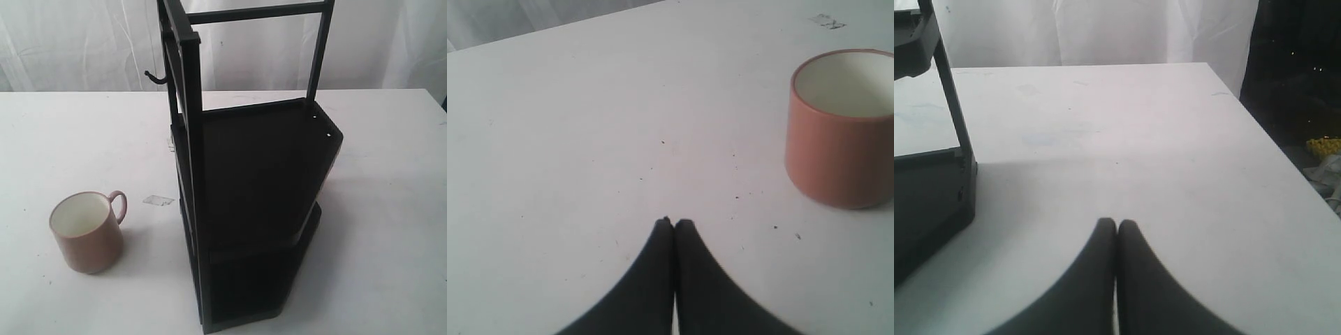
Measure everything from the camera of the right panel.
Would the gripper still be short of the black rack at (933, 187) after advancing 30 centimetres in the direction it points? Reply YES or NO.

NO

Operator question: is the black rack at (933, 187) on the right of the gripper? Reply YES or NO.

NO

